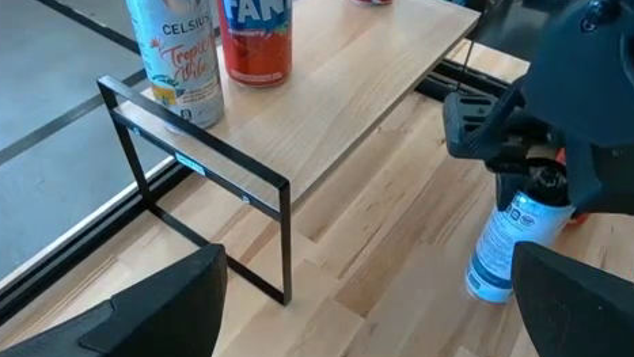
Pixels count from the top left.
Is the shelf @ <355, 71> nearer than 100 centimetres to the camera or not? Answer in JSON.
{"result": true}
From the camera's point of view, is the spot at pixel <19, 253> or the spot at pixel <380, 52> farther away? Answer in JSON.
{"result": "spot at pixel <19, 253>"}
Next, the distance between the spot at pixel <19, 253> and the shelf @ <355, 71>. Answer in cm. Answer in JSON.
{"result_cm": 151.9}
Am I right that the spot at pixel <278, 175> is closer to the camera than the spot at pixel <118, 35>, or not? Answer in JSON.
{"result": true}
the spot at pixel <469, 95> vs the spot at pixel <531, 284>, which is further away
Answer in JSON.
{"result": "spot at pixel <469, 95>"}
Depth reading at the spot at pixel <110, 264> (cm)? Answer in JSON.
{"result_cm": 46.3}
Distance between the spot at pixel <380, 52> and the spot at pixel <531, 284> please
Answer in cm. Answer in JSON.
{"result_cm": 42.1}
